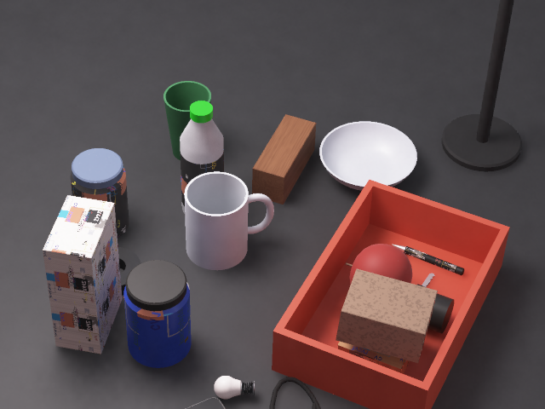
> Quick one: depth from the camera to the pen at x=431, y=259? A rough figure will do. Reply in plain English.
The pen at x=431, y=259 has a depth from the camera of 1.8 m.
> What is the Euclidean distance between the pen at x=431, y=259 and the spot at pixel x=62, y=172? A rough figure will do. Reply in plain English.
Taking depth into account, the pen at x=431, y=259 and the spot at pixel x=62, y=172 are 0.5 m apart.
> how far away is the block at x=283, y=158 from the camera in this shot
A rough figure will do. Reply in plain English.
The block at x=283, y=158 appears at a camera distance of 1.9 m.
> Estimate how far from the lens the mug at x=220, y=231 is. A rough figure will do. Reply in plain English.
The camera is separated from the mug at x=220, y=231 by 1.7 m.
